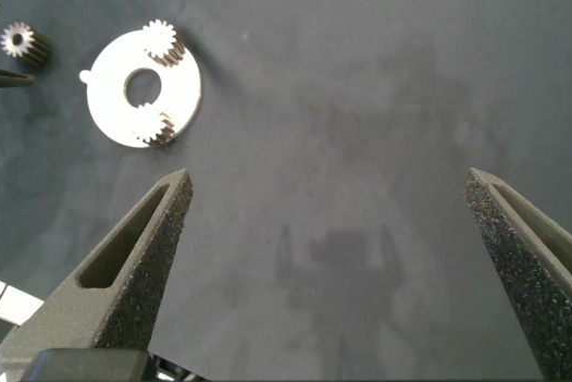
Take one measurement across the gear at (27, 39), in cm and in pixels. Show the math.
Actual span ~ 3.8 cm
Edge pixels: (18, 59), (33, 29)
Span in pixels = sqrt((33 - 18)**2 + (59 - 29)**2) = 34 px
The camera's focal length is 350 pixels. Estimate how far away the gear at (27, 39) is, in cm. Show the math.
Distance = focal length * actual span / span in pixels = 350 * 3.8 / 34 = 39.1 cm
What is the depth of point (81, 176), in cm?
41.9
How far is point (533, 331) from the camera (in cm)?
8.7
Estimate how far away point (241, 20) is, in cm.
40.5
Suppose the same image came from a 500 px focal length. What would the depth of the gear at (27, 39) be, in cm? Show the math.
Distance = focal length * actual span / span in pixels = 500 * 3.8 / 34 = 55.9 cm
